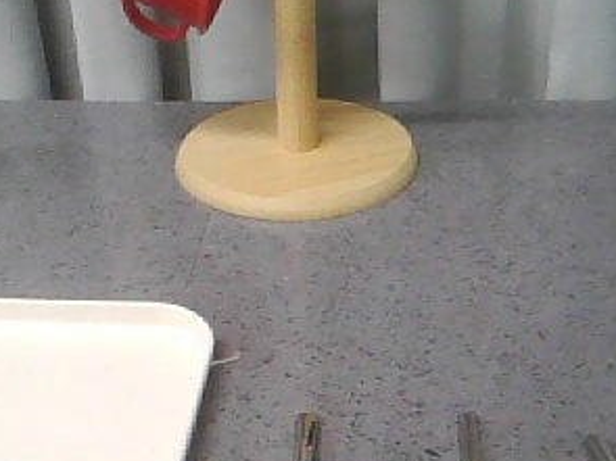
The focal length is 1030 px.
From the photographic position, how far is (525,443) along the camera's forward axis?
16.48 inches

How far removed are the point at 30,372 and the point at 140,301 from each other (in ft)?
0.200

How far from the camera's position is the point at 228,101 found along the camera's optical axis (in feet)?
2.473

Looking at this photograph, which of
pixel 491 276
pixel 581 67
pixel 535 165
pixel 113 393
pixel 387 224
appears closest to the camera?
pixel 113 393

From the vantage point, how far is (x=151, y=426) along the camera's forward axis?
429mm

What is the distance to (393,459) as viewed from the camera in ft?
1.351

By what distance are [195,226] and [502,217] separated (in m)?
0.172

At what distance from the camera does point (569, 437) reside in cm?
42.2

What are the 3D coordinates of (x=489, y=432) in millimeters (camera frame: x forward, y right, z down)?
(424, 75, 84)

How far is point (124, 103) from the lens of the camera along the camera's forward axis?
736mm

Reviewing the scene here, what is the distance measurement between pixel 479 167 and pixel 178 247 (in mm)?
195

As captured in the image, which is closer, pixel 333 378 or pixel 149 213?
pixel 333 378

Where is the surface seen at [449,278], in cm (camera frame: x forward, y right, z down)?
(52.6, 7.2, 2.5)

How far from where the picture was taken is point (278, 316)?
500 millimetres

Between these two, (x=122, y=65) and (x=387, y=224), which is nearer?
(x=387, y=224)

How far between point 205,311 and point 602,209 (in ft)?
0.771

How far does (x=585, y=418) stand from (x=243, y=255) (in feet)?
0.667

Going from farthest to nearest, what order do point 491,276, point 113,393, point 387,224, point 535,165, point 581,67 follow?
1. point 581,67
2. point 535,165
3. point 387,224
4. point 491,276
5. point 113,393

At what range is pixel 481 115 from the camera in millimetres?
697

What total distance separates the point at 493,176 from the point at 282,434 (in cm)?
25.9

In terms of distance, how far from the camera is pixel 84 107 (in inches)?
28.79

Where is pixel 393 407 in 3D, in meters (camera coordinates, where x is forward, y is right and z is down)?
(0.440, 0.037, 0.076)

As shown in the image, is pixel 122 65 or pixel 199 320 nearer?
pixel 199 320
